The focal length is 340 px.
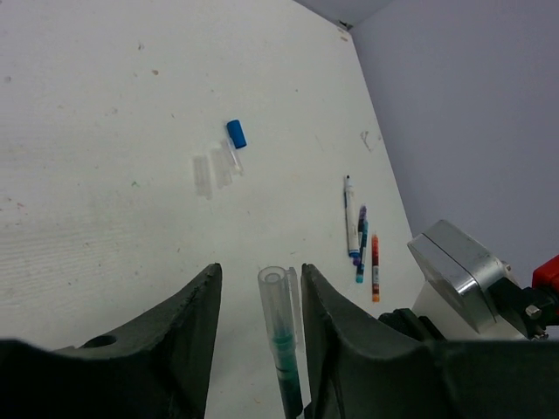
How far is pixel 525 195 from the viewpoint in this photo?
24.97 inches

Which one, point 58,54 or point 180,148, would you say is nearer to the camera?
point 58,54

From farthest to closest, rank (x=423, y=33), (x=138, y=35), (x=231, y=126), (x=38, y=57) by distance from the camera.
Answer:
(x=423, y=33) > (x=231, y=126) > (x=138, y=35) > (x=38, y=57)

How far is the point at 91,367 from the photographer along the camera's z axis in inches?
1.68

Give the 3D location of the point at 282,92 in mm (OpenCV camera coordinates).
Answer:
(-4, -177, 501)

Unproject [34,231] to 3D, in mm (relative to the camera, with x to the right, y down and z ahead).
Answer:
(-173, 14, 233)

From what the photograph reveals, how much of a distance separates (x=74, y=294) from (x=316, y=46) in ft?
1.853

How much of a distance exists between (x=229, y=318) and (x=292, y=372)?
192mm

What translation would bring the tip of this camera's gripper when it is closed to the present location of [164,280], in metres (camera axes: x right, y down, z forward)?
(-0.096, 0.035, 0.146)

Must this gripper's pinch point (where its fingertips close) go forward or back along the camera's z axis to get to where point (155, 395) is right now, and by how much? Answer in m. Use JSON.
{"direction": "back", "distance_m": 0.088}

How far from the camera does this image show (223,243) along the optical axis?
1.154 ft

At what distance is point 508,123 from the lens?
0.638 m

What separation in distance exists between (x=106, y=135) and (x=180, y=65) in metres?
0.130

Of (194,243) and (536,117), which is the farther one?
(536,117)

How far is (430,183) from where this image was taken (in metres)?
0.737

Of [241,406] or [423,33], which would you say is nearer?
[241,406]

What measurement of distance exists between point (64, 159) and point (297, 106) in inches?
13.67

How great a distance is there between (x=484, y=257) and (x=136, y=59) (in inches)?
13.35

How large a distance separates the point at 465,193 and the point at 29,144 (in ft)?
2.358

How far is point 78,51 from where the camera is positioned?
0.942 feet

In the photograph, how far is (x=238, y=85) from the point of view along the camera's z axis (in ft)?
1.418

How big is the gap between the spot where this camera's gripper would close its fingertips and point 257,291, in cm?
23.1

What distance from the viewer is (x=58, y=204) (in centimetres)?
24.8

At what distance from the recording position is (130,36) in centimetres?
33.0

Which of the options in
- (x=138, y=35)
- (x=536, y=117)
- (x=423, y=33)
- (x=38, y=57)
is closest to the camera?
(x=38, y=57)

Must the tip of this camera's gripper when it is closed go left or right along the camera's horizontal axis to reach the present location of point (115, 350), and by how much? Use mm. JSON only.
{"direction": "left", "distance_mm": 22}

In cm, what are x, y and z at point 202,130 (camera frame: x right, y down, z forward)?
(-9.0, -8.9, 36.8)
